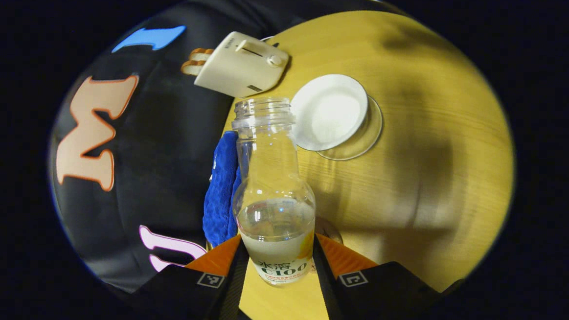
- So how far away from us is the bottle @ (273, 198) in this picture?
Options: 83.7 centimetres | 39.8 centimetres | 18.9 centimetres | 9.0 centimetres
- 9.0 centimetres
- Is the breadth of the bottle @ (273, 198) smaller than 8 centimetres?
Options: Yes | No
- Yes
